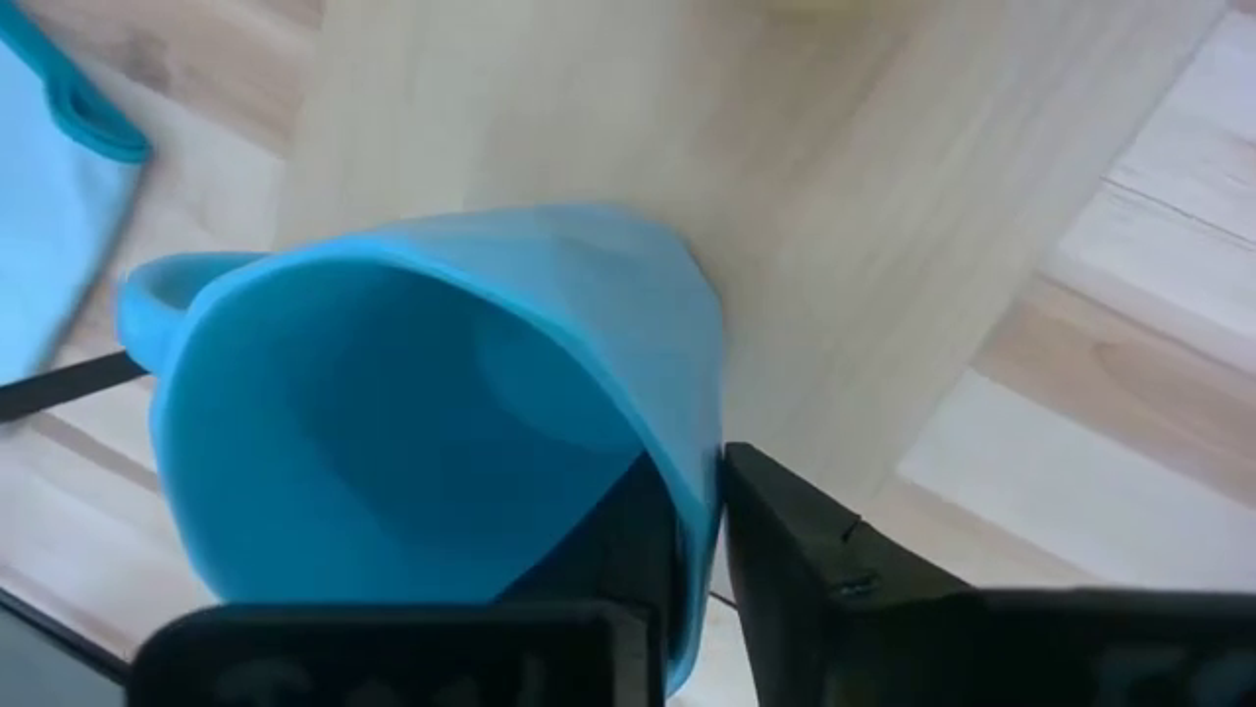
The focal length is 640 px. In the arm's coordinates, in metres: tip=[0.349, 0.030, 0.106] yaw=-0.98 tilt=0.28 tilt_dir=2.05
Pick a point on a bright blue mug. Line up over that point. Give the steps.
Bright blue mug: pixel (428, 372)
Going straight down, the gripper lands at: (738, 351)
Offset right in the image ≈ -0.065 m
Offset up in the image ≈ 0.003 m
Image right, in the arm's axes = (cos(yaw), sin(yaw)) = (cos(-0.98), sin(-0.98)) = (0.557, -0.830)
Image up, in the arm's axes = (-sin(yaw), cos(yaw)) = (0.830, 0.557)
Move = offset right × image right + offset up × image up = -0.065 × (0.557, -0.830) + 0.003 × (0.830, 0.557) = (-0.034, 0.056) m
New position = tip + move = (0.349, 0.030) + (-0.034, 0.056) = (0.315, 0.086) m
Distance to move = √((-0.034)² + 0.056²) = 0.066 m
Lined up already (within 0.02 m)? 0.066 ≥ 0.02, so no
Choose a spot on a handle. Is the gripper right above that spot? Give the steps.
Handle: pixel (142, 315)
Going straight down, the gripper lands at: (738, 351)
Offset right in the image ≈ -0.081 m
Offset up in the image ≈ 0.028 m
Image right, in the arm's axes = (cos(yaw), sin(yaw)) = (cos(-0.98), sin(-0.98)) = (0.557, -0.830)
Image up, in the arm's axes = (-sin(yaw), cos(yaw)) = (0.830, 0.557)
Move = offset right × image right + offset up × image up = -0.081 × (0.557, -0.830) + 0.028 × (0.830, 0.557) = (-0.022, 0.083) m
New position = tip + move = (0.349, 0.030) + (-0.022, 0.083) = (0.327, 0.113) m
Distance to move = √((-0.022)² + 0.083²) = 0.086 m
Lined up (within 0.02 m)? 0.086 ≥ 0.02, so no
